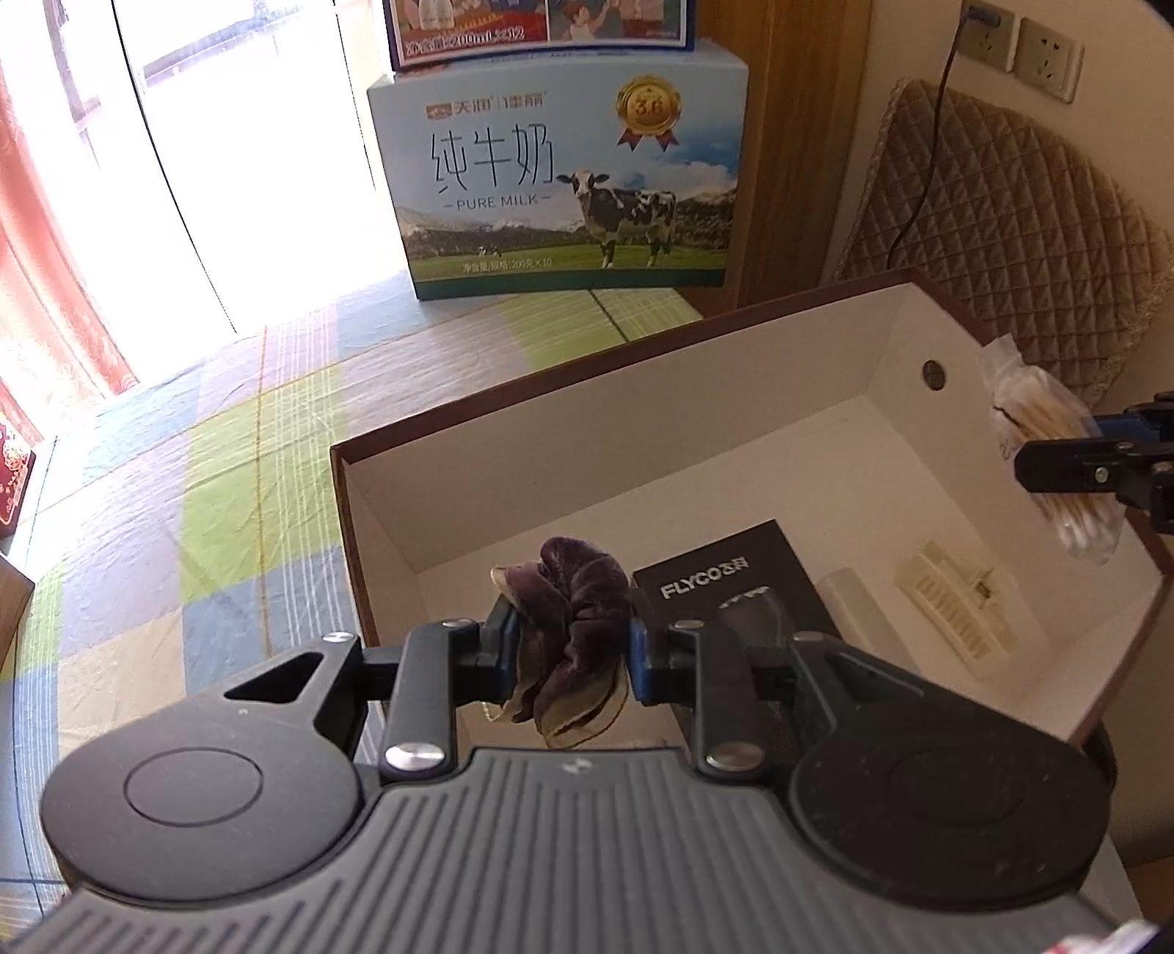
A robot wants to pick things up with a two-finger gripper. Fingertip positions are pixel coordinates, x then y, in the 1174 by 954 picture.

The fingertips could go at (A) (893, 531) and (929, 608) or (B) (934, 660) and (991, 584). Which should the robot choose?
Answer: B

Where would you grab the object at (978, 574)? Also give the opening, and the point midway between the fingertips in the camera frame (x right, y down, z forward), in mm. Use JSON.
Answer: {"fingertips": [[947, 682], [971, 555]], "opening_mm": 88, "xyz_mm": [222, 85, 250]}

